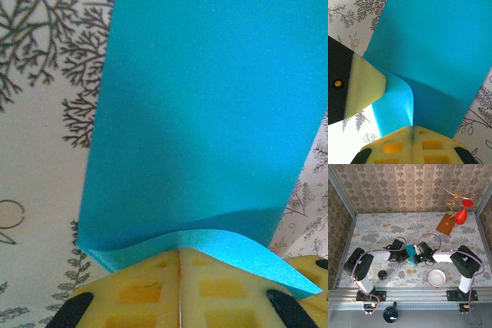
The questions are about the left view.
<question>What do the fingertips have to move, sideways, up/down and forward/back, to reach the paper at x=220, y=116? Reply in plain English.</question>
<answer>The move is 13mm right, 49mm up and 13mm forward.</answer>
